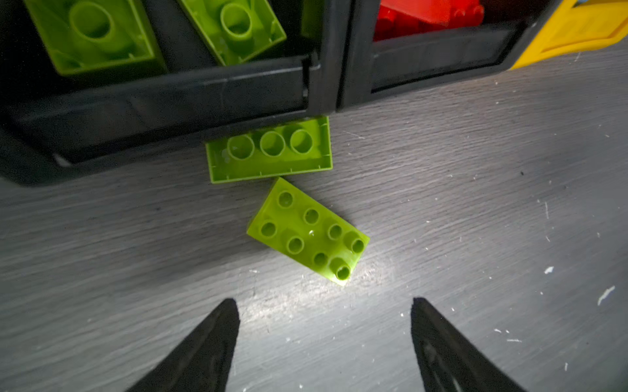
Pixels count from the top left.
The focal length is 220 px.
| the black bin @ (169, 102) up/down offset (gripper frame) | up: 78 mm |
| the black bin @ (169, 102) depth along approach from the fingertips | 18 mm |
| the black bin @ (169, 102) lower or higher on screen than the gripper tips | higher |
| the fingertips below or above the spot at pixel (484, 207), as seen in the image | below |
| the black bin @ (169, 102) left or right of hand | left |
